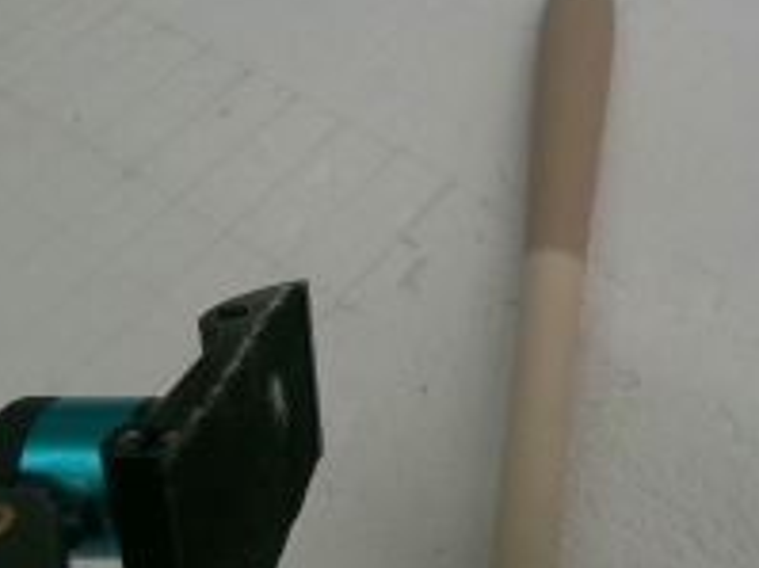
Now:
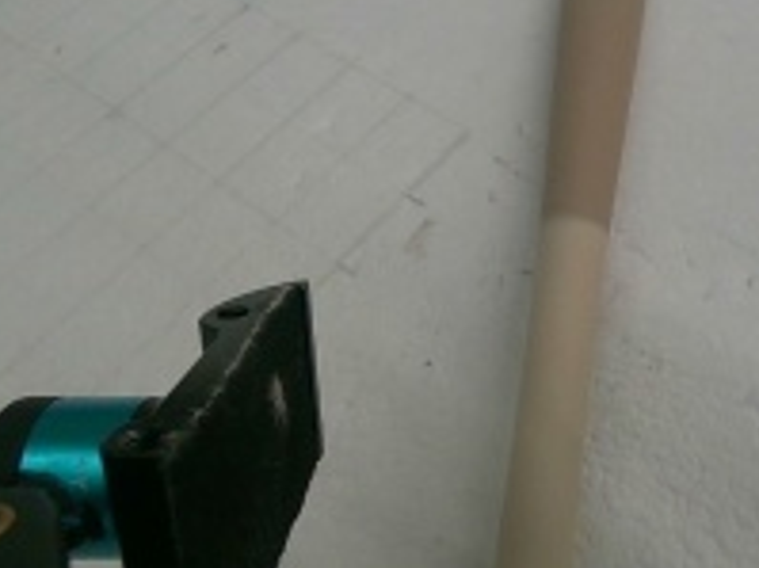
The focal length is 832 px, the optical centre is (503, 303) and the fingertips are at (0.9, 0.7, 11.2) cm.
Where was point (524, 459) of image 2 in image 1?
[514, 468]
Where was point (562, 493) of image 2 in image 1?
[551, 499]
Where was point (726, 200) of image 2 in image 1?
[693, 230]
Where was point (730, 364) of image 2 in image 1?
[701, 379]
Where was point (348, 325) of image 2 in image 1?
[350, 358]
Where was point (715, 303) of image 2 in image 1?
[685, 324]
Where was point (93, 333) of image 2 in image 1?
[115, 373]
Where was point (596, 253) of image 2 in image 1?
[575, 282]
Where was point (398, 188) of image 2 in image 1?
[392, 232]
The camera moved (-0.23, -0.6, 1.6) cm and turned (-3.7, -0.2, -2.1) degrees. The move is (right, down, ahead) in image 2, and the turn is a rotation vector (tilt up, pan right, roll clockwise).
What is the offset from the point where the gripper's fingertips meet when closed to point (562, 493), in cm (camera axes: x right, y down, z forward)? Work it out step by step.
In image 1: (551, 499)
Lens distortion: small
Without the rotation = (551, 499) rotated by (3.7, 0.2, 2.1) degrees = (547, 445)
Disparity in y = 445 - 493 = -48 px
Pixels from centre = 445 - 303 = 142 px
Depth = (focal length * move down - pixels from centre * move ahead) / disparity = (832 * (-0.6) - 142 * 1.6) / (-48) = (-499.2 - 227.2) / (-48) = -726.4 / (-48) = 15.1 cm
Right of the camera = (x - centre x) * depth / focal length = (562 - 503) * 15.1 / 832 = 1.1 cm
Down from the camera = (y - centre y) * depth / focal length = (493 - 303) * 15.1 / 832 = 3.4 cm
Offset = (right, down, depth) - fingertips = (1.1, 3.4, 15.1) - (0.9, 0.7, 11.2) = (0.2, 2.7, 3.9) cm
Between the fingers? no
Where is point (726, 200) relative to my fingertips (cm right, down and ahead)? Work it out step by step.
In image 1: (693, 230)
Lens distortion: small
Without the rotation = (693, 230) rotated by (3.7, 0.2, 2.1) degrees = (701, 183)
Disparity in x = 701 - 726 = -25 px
Pixels from centre = 701 - 503 = 198 px
Depth = (focal length * move right - pixels from centre * move ahead) / disparity = (832 * (-0.23) - 198 * 1.6) / (-25) = (-191.36 - 316.8) / (-25) = -508.16 / (-25) = 20.3 cm
Right of the camera = (x - centre x) * depth / focal length = (726 - 503) * 20.3 / 832 = 5.4 cm
Down from the camera = (y - centre y) * depth / focal length = (200 - 303) * 20.3 / 832 = -2.5 cm
Offset = (right, down, depth) - fingertips = (5.4, -2.5, 20.3) - (0.9, 0.7, 11.2) = (4.5, -3.2, 9.1) cm
Between the fingers? no
